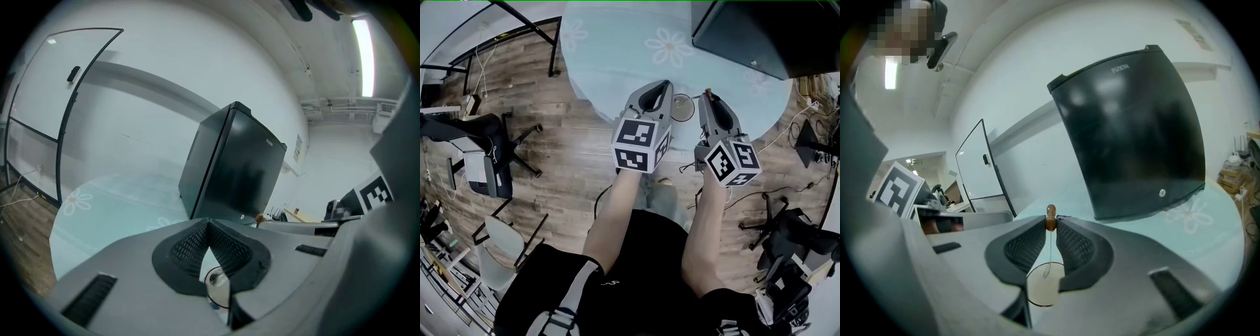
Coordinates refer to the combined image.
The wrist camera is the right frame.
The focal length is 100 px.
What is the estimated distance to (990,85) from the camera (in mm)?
981

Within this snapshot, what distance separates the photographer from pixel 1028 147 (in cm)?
107.6

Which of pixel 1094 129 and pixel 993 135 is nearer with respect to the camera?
pixel 1094 129

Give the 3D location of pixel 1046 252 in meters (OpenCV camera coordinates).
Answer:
(-0.015, 0.261, 0.250)

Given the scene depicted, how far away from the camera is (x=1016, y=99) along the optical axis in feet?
2.830

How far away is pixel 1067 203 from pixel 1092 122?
0.427 metres

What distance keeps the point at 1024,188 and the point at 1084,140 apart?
1116 millimetres

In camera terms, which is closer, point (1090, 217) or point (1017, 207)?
point (1090, 217)

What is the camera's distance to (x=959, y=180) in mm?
1968

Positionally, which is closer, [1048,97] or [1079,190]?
[1079,190]

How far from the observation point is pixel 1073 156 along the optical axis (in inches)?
34.99

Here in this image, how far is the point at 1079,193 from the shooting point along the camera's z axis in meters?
0.585

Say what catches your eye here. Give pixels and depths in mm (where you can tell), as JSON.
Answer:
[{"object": "cup", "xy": [1041, 296]}, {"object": "thin spoon", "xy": [1050, 212]}, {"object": "whiteboard", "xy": [982, 164], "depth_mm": 1026}]

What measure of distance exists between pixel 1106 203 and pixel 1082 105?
0.903ft

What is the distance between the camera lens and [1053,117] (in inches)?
35.10

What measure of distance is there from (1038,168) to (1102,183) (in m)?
0.875

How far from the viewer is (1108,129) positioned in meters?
0.214

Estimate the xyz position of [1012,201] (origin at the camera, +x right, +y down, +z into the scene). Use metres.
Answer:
(-0.580, 0.531, 1.395)
